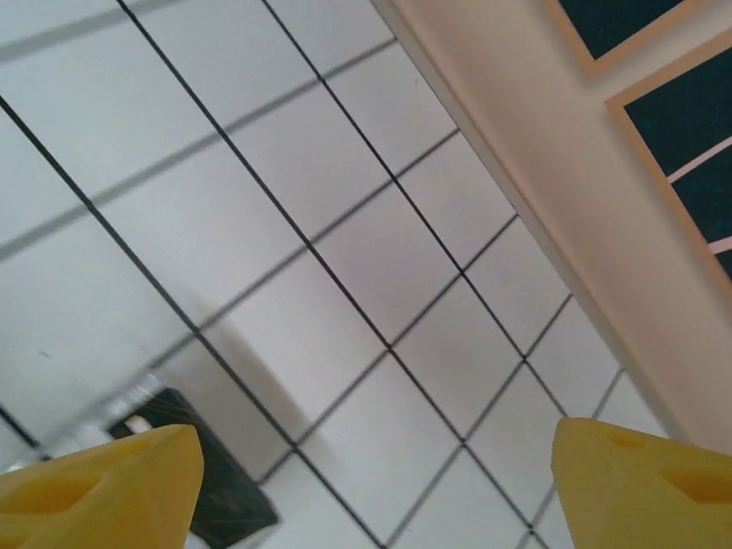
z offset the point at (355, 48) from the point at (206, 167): 7.9 centimetres
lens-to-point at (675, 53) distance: 32.0 centimetres
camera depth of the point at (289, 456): 29.7 centimetres
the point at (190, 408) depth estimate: 21.4 centimetres
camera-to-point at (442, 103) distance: 42.2 centimetres
